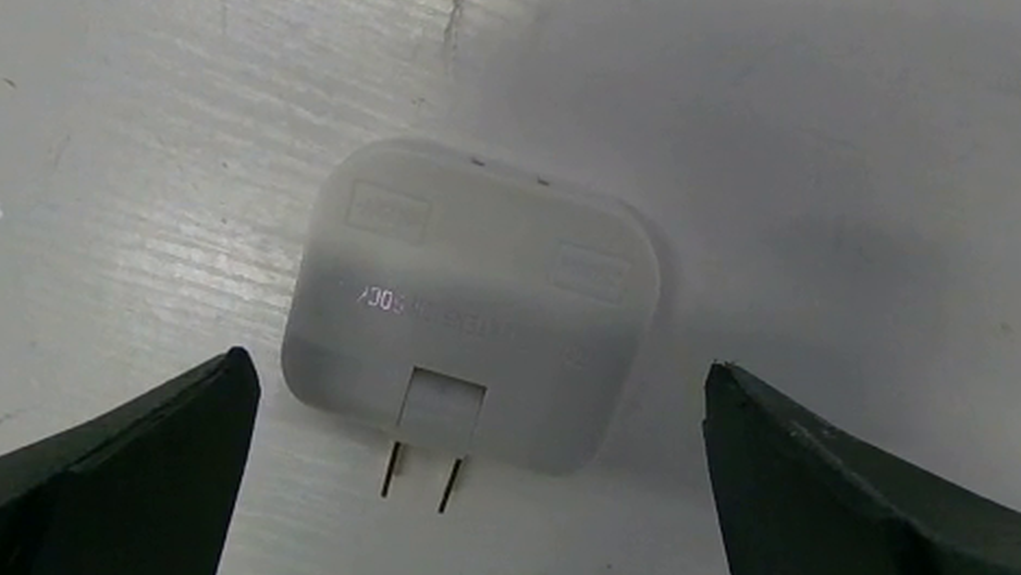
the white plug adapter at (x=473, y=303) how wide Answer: 6.4 centimetres
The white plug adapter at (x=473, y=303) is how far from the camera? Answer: 15.8 centimetres
